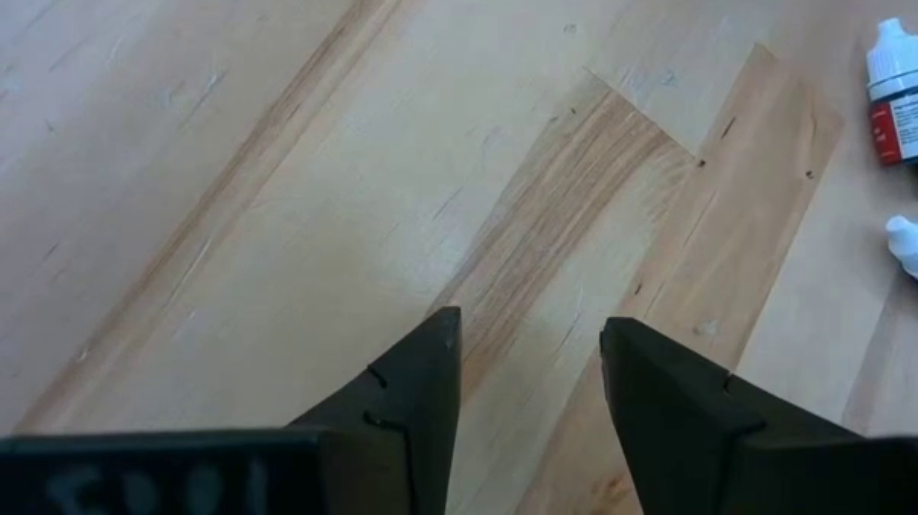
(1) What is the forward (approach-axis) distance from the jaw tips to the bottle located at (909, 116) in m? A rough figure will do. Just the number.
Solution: 0.06
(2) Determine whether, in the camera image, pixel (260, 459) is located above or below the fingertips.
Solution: below
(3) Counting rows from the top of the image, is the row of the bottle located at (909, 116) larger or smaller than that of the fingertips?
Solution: smaller
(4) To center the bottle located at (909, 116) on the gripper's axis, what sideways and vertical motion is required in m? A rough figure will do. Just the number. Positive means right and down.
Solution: [+0.12, -0.04]
